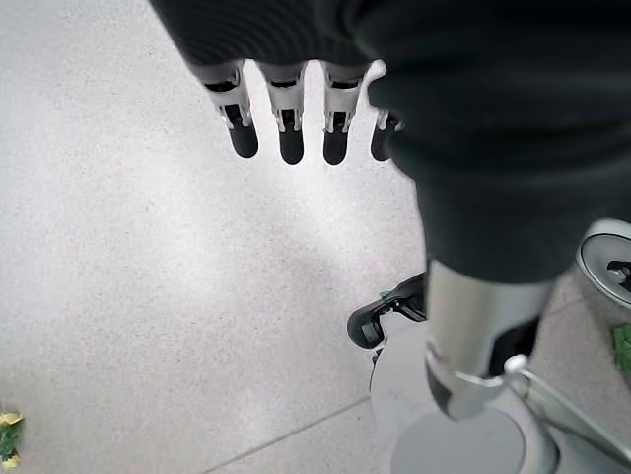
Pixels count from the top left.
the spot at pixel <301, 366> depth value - 0.459 metres
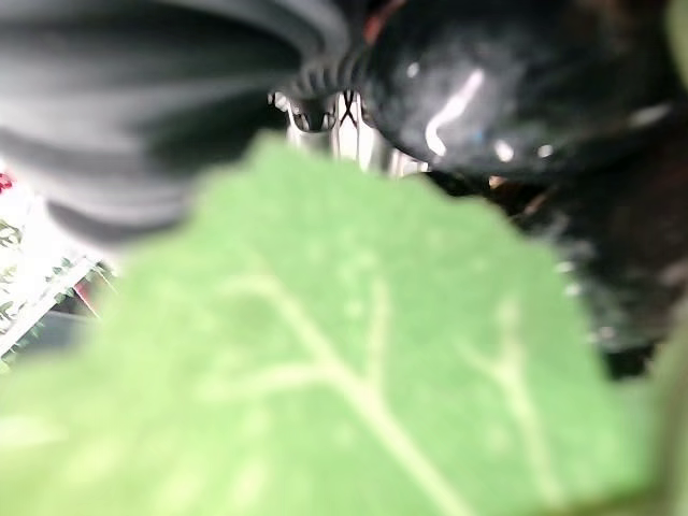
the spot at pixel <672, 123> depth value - 0.048 metres
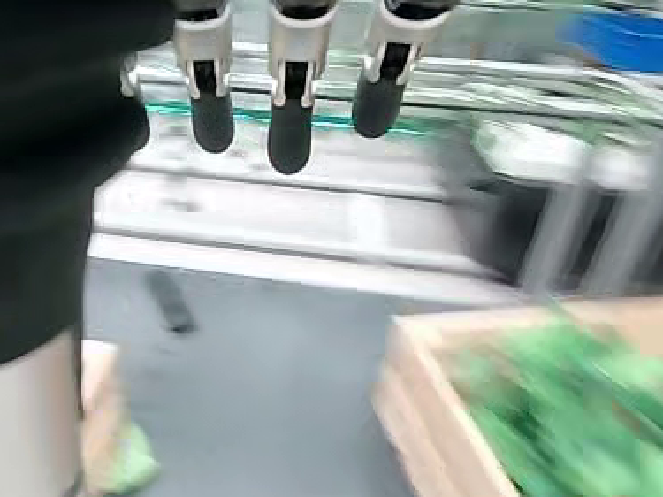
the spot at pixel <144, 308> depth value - 0.709 metres
